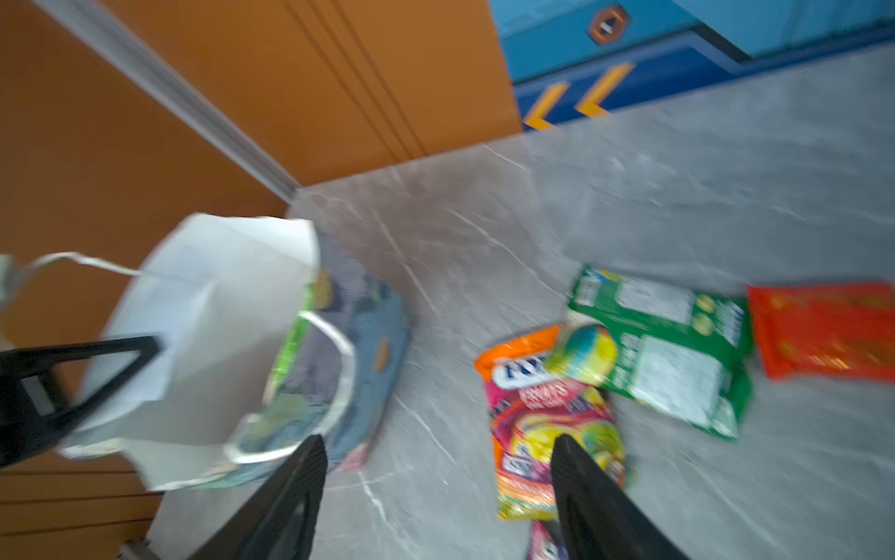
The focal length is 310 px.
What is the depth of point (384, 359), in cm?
35.7
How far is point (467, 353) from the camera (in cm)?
41.6
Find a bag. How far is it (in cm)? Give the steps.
Location: (654, 341)
Edges: (639, 402), (682, 288)
Apparent size = sqrt((682 - 639)**2 + (402 - 288)**2) = 122 px
True size ~ 11.9 cm
Depth = focal length * true size / apparent size = 310 * 11.9 / 122 = 30.2 cm
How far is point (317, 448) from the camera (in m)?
0.089
